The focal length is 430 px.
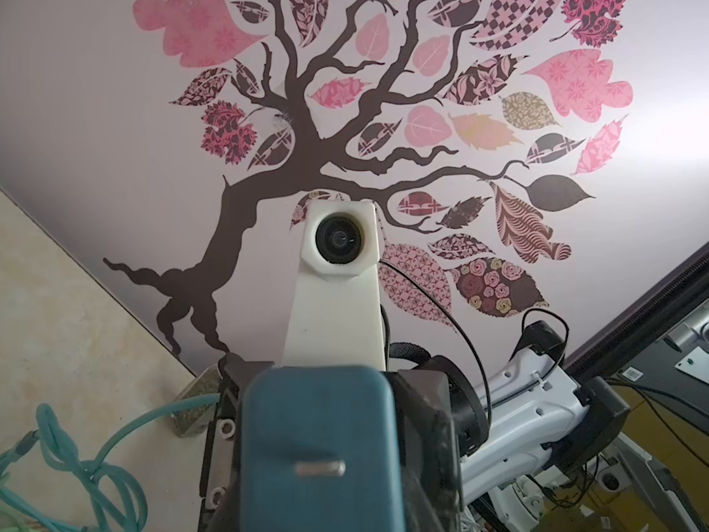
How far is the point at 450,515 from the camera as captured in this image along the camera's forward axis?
0.084 meters

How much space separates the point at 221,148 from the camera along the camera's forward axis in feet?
2.039

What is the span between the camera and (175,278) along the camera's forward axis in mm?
664

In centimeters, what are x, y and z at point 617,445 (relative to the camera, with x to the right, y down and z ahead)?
(43.6, 27.9, 76.1)

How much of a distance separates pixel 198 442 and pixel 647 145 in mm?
728

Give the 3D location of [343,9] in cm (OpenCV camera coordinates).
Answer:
(-1.7, -33.5, 58.6)

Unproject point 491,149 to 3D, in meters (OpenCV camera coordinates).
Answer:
(0.196, -0.159, 0.635)

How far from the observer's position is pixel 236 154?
24.60 inches

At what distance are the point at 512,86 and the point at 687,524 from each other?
0.582m

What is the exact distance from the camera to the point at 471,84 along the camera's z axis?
0.615 metres

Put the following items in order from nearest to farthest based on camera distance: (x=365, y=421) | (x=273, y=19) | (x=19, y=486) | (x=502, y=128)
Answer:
(x=365, y=421), (x=19, y=486), (x=273, y=19), (x=502, y=128)

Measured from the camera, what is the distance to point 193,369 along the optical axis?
700 millimetres

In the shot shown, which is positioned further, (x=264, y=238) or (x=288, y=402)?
(x=264, y=238)

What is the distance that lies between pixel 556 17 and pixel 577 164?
19.1 centimetres

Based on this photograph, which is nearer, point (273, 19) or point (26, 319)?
point (26, 319)

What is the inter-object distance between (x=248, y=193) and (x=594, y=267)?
536 millimetres

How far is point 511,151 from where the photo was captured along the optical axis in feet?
2.088

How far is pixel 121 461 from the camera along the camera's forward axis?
0.429 meters

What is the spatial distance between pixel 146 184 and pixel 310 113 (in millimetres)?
274

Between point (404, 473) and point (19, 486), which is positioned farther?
point (19, 486)

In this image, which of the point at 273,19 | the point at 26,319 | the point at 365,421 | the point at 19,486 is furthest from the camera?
the point at 273,19

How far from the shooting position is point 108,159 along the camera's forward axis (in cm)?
61.9

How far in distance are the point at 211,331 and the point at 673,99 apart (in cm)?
75.1
